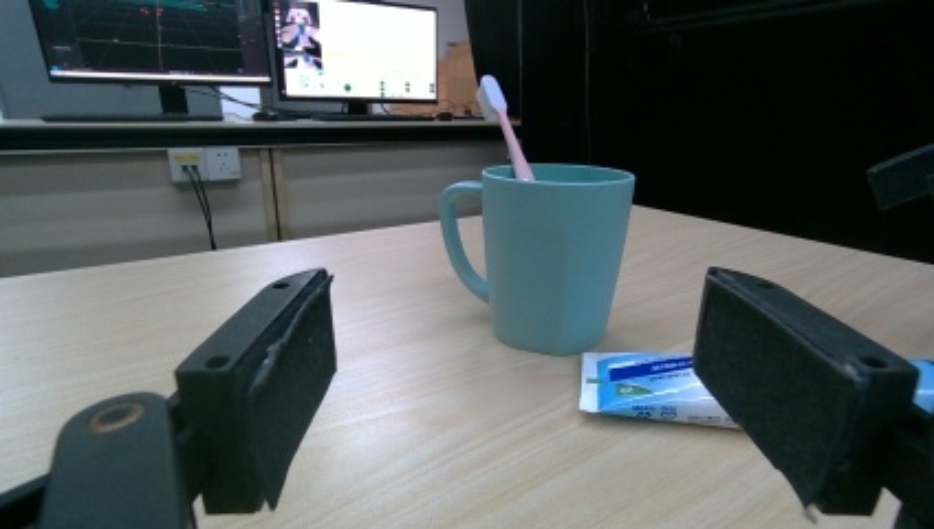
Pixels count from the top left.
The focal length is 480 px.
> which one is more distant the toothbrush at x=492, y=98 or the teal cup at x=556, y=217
The toothbrush is further away.
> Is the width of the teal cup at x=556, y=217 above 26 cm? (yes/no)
no
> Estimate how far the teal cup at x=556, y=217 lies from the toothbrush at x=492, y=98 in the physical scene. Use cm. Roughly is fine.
Approximately 12 cm.
